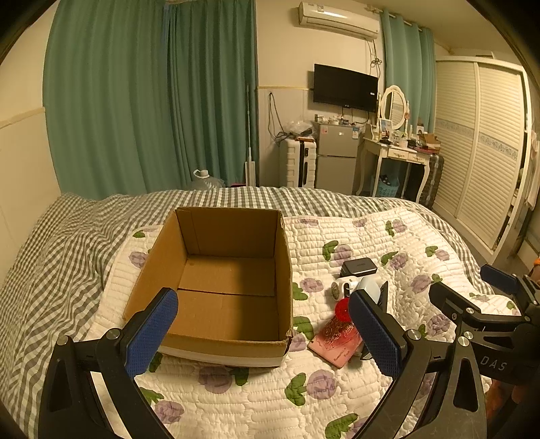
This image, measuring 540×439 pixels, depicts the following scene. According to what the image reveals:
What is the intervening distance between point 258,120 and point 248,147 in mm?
325

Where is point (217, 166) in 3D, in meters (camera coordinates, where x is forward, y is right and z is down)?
(2.199, -0.491, -0.717)

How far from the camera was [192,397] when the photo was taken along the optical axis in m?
0.194

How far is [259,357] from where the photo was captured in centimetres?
19.1

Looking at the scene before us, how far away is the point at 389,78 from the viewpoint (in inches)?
58.51

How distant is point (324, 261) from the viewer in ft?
1.344

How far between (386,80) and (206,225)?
2493mm

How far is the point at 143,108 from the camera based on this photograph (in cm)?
125.3

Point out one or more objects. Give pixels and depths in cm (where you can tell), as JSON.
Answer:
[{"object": "empty cardboard box", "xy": [216, 280], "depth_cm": 35.1}, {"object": "grey checked sheet", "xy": [51, 257]}]

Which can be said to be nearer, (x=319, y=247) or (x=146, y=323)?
(x=146, y=323)

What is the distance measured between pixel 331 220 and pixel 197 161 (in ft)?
6.712

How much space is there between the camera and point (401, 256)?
1.244ft

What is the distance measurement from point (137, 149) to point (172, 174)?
0.717 m

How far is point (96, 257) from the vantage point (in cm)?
32.1

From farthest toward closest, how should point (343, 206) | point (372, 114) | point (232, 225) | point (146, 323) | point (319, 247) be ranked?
point (372, 114)
point (343, 206)
point (319, 247)
point (232, 225)
point (146, 323)

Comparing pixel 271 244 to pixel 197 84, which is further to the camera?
pixel 197 84

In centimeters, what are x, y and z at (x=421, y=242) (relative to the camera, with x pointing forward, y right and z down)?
(38.5, 37.5, 2.7)

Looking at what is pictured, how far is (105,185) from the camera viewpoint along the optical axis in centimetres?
99.3
